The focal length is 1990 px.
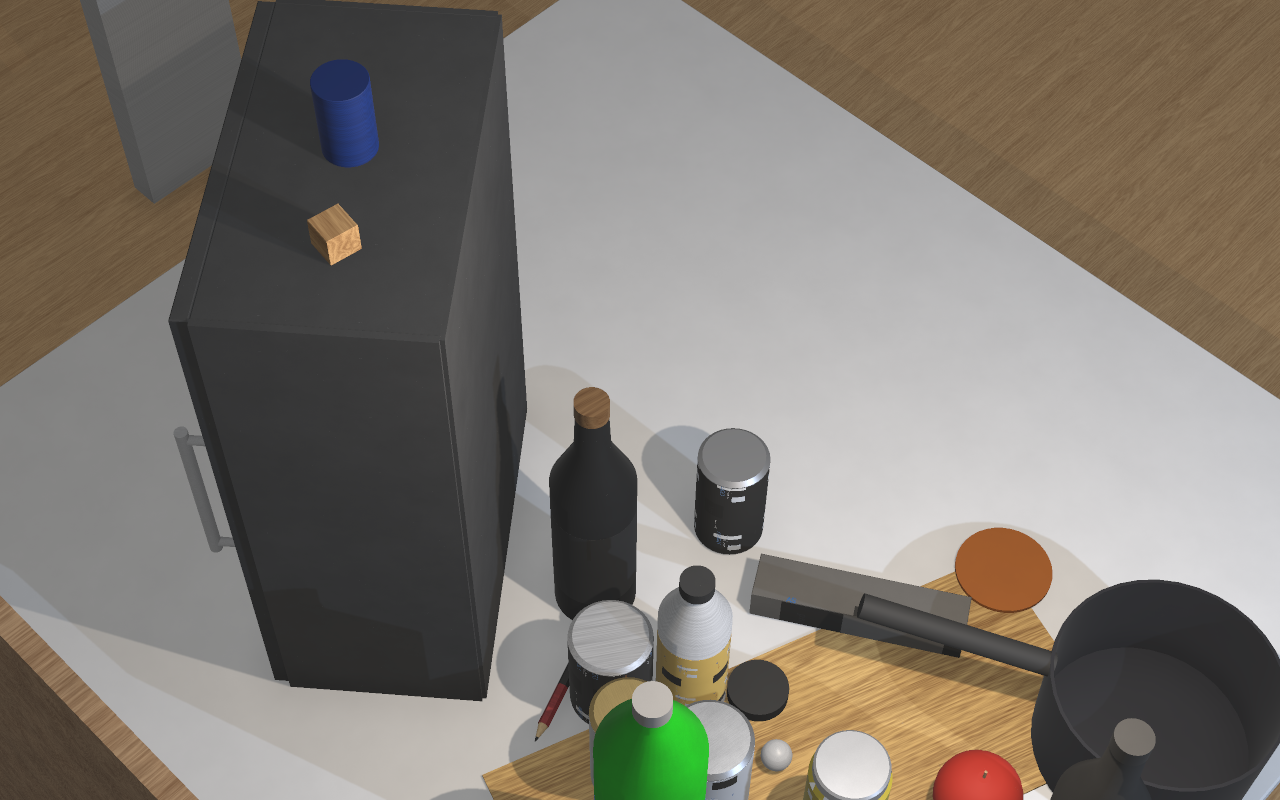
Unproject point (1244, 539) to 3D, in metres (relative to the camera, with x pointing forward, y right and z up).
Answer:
(1.894, 0.576, -0.133)

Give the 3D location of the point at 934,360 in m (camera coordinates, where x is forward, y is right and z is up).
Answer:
(2.016, 0.299, 0.040)

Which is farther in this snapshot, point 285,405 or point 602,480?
point 602,480

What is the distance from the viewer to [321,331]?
4.473 feet

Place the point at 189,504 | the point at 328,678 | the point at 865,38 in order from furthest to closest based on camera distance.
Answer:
1. the point at 865,38
2. the point at 189,504
3. the point at 328,678

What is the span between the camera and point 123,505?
1906 millimetres

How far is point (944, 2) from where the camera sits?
3254 millimetres

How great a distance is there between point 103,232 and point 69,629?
4.080 feet

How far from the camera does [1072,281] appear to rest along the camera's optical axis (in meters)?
2.079

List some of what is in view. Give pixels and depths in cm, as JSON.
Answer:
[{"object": "can", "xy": [607, 649], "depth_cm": 169.1}, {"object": "coaster", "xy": [1003, 570], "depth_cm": 186.3}]

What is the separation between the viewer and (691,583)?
163.4cm

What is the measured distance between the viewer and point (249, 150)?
4.798 feet

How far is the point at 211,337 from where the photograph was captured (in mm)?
1374

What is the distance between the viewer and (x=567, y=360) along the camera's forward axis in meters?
2.012

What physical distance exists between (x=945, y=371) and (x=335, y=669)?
68.4 centimetres

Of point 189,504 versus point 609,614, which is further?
point 189,504

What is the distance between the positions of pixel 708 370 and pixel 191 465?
2.030ft

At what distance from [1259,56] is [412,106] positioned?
6.838ft
